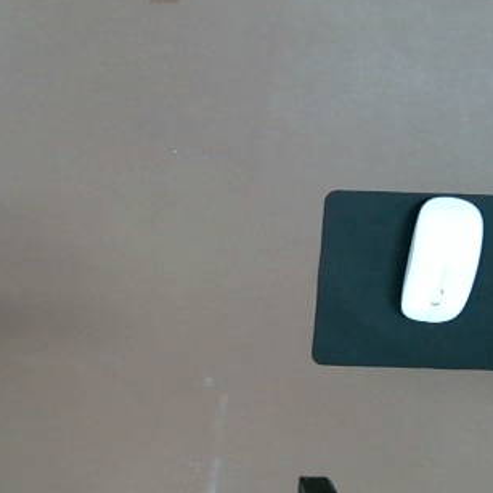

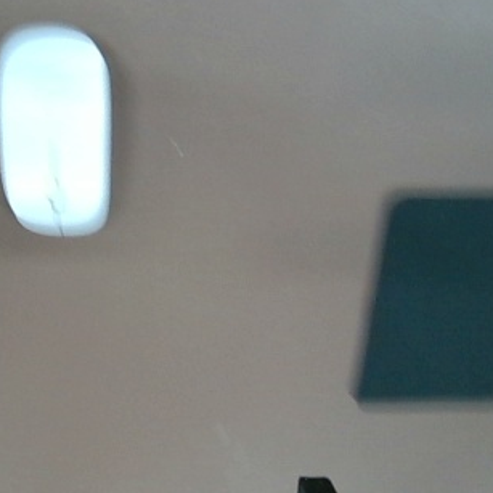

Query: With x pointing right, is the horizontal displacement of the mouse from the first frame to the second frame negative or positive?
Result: Negative.
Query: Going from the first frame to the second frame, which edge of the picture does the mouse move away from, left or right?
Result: Right.
